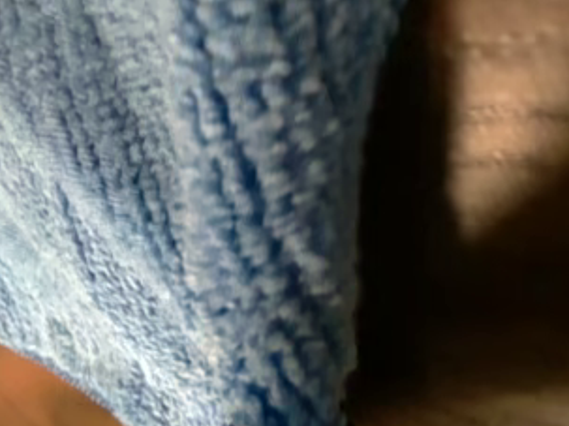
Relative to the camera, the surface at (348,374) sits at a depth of 75mm.
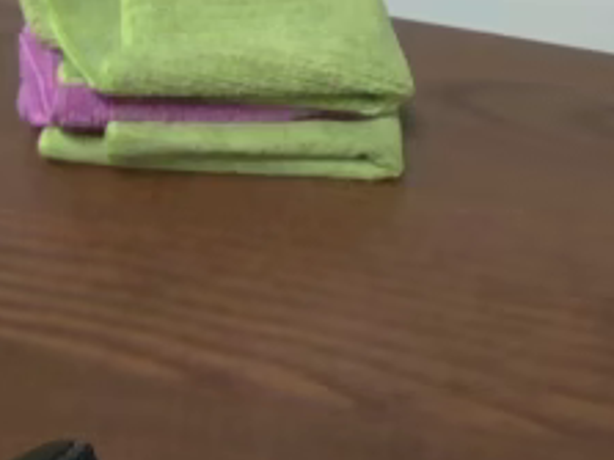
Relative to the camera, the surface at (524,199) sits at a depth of 441mm.
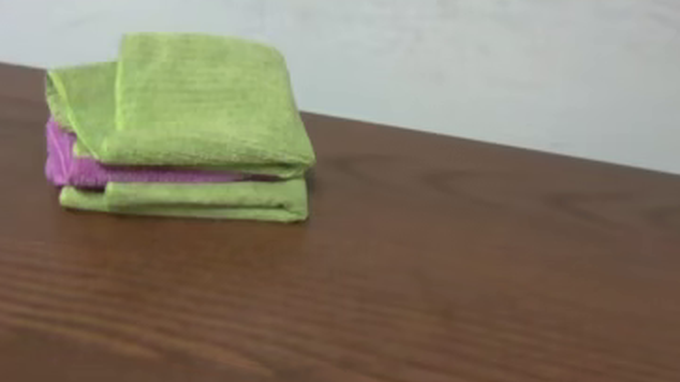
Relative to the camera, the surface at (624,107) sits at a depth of 618mm.
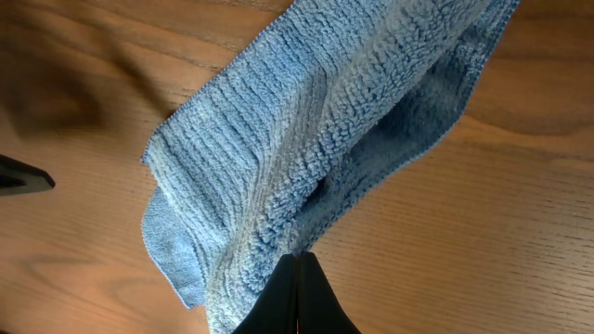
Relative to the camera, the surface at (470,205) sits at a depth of 185mm.
